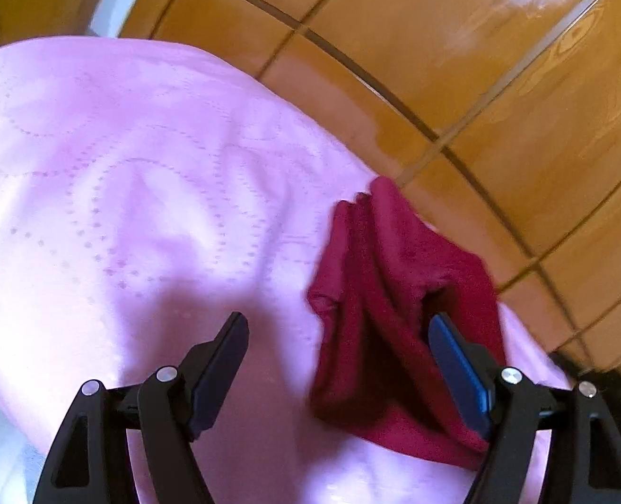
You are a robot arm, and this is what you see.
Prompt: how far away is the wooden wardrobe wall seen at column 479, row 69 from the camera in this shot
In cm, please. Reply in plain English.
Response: 39.8 cm from the camera.

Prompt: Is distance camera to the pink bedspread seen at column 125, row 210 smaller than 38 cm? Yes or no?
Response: yes

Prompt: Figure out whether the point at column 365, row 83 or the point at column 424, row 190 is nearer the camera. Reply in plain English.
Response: The point at column 365, row 83.

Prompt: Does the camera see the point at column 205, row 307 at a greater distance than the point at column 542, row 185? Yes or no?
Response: no

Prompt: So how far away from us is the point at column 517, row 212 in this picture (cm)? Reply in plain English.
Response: Its depth is about 52.4 cm.

